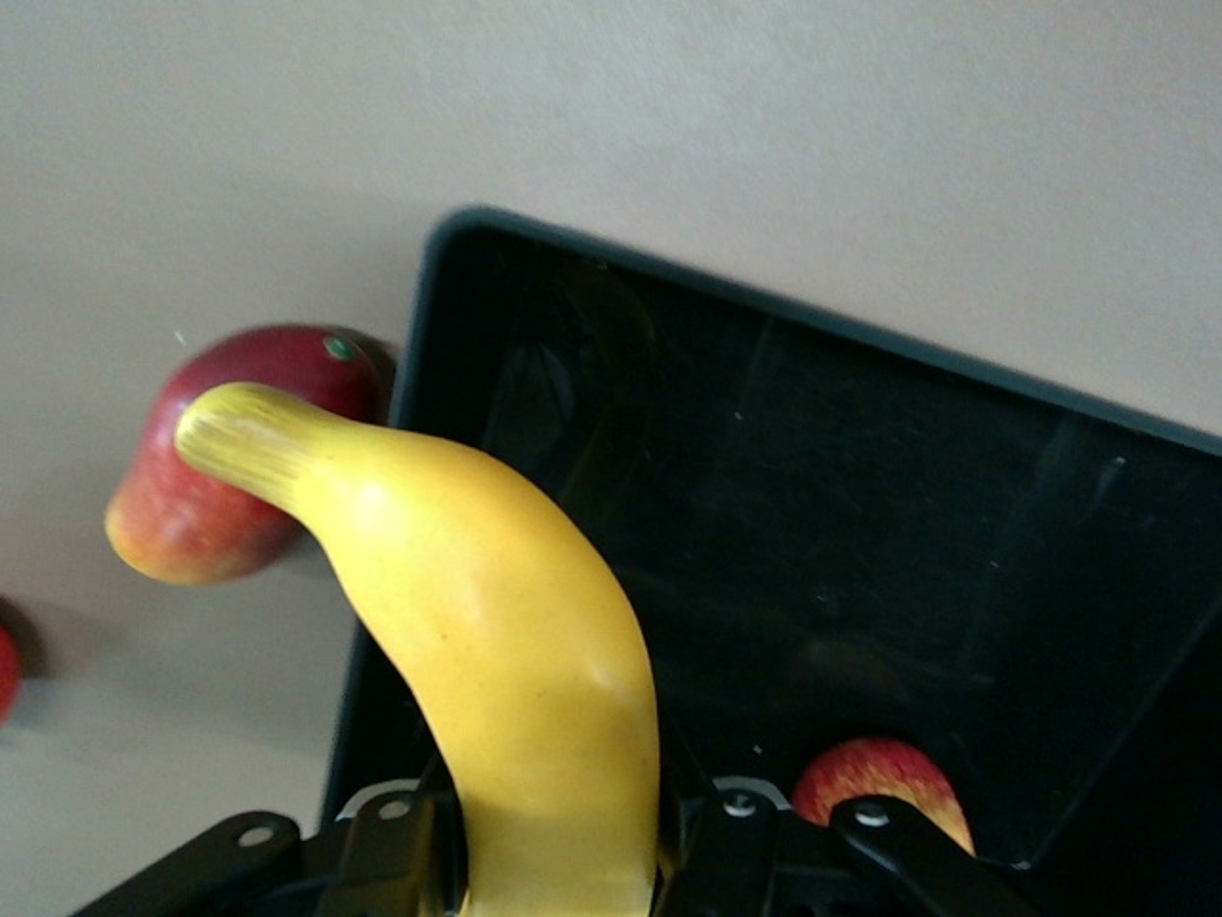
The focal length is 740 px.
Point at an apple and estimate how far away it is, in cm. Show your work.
Position in the image: (871, 765)
Endpoints: (805, 771), (957, 800)
Span in the image = sqrt((957 - 805)^2 + (800 - 771)^2) = 155 px
Physical span ≈ 5.9 cm
Depth = focal length * physical span / span in the image = 740 * 5.9 / 155 = 28.2 cm
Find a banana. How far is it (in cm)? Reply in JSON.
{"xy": [472, 581], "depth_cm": 10.8}
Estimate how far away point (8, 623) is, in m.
0.327
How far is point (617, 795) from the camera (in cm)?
11.5
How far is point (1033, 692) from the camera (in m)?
0.313
